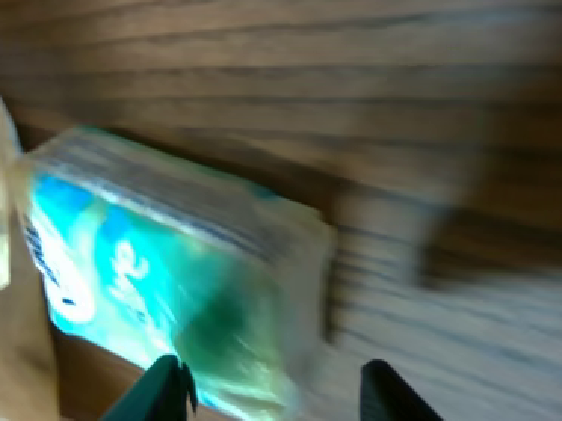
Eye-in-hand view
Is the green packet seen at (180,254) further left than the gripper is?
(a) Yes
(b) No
(a)
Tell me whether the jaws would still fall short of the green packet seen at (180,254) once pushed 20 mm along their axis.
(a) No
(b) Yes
(a)
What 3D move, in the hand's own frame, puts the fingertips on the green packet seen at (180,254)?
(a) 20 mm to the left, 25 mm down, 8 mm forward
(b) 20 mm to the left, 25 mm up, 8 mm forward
(b)
